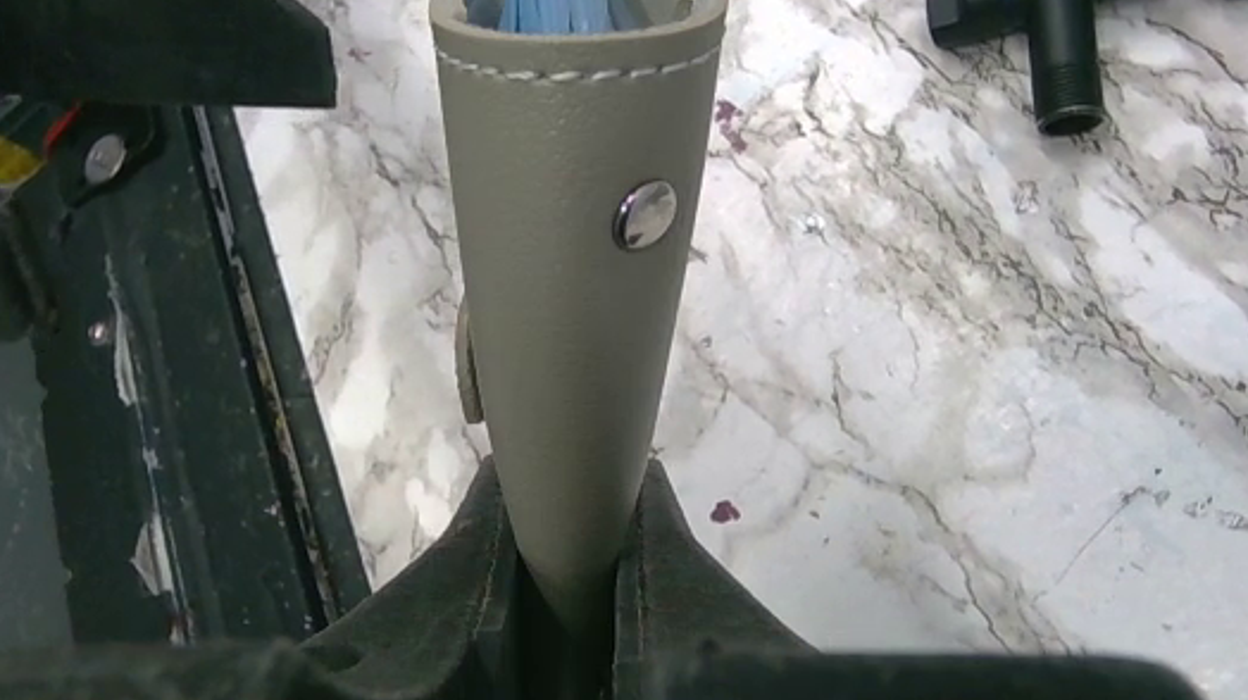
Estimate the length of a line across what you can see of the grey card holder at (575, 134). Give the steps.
True size ≈ 2.1 cm
Opposite edges: (455, 214), (689, 246)
Size in the image = √((689 - 455)² + (246 - 214)²) = 236 px
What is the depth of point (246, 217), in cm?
45.5
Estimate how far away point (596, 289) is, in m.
0.082
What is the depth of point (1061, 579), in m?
0.266
